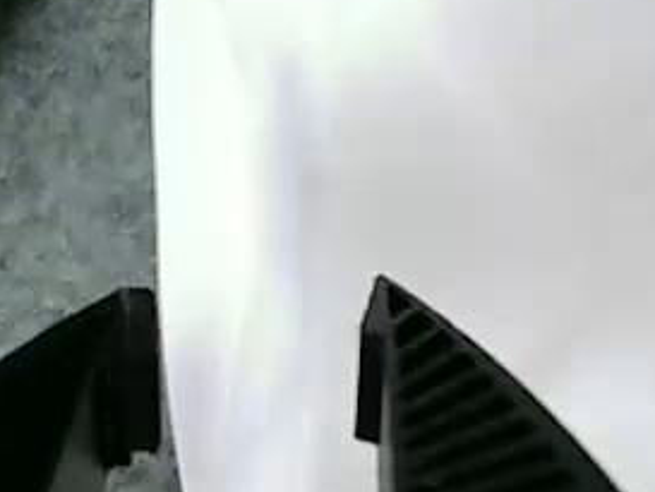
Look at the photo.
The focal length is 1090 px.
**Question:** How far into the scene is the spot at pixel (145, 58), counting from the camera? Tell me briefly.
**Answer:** Somewhere near 155 millimeters.

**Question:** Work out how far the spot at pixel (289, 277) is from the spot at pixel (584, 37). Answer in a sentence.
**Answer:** It's about 55 millimeters.

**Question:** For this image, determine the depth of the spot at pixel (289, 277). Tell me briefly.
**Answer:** 166 millimeters from the camera.

